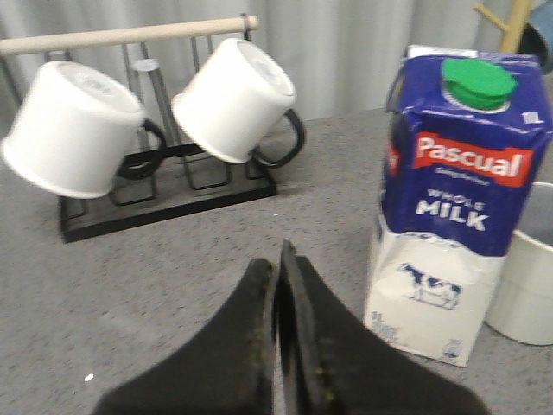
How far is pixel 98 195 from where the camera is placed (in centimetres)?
38.5

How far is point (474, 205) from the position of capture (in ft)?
0.754

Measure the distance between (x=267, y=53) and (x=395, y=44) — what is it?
0.200m

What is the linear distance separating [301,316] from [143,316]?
292mm

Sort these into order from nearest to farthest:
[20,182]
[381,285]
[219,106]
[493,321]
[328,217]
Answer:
1. [381,285]
2. [493,321]
3. [219,106]
4. [328,217]
5. [20,182]

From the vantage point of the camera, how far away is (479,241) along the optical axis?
9.45 inches

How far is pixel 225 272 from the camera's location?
0.387 m

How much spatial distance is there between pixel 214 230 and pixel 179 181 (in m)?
0.094

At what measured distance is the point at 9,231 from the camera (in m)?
0.433

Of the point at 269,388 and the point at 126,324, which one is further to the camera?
the point at 126,324

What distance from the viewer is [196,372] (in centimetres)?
6.5

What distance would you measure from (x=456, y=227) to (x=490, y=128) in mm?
62

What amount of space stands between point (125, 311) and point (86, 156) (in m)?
0.131

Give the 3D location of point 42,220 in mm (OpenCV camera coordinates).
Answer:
(-244, 31, 448)

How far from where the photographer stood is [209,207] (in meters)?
0.463

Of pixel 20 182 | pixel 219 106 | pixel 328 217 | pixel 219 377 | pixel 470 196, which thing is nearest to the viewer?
pixel 219 377

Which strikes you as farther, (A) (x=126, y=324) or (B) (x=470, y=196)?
(A) (x=126, y=324)

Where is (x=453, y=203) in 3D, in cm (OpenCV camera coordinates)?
(9.6, 0.7, 23.4)

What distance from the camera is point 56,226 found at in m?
0.439

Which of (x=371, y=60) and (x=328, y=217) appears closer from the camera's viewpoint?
(x=328, y=217)

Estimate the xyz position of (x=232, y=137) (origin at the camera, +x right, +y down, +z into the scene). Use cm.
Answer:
(-4.1, -5.0, 39.9)

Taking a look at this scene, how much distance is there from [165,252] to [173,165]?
152mm

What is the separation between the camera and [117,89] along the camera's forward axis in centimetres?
37.6
